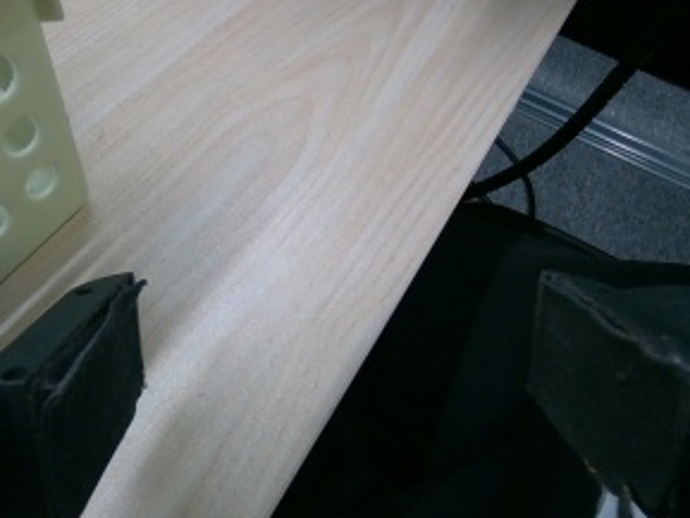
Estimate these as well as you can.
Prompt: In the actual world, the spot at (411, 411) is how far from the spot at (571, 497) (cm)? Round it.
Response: 8 centimeters.

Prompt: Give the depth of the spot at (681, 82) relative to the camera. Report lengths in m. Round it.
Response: 1.50 meters.

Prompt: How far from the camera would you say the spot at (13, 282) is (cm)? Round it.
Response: 13 centimeters.

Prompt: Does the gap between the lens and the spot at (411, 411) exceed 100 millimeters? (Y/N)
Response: Y.

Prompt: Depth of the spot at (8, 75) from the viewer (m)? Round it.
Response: 0.10 meters.

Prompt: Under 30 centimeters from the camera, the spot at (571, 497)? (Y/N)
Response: Y.

